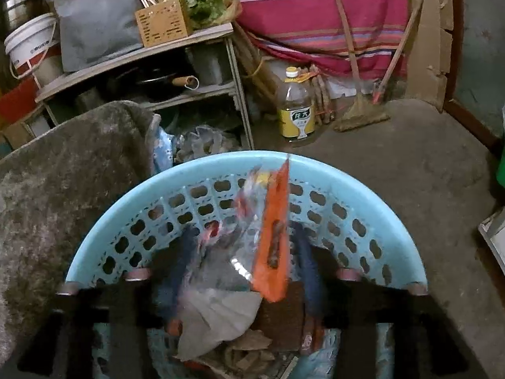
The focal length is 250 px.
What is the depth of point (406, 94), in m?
1.208
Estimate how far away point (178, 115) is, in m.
0.975
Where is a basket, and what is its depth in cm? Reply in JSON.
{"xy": [164, 22], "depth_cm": 62.6}
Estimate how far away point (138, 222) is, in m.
0.205
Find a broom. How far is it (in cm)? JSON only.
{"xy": [362, 114], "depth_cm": 107.8}
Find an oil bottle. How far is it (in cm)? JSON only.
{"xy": [293, 96], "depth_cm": 95.2}
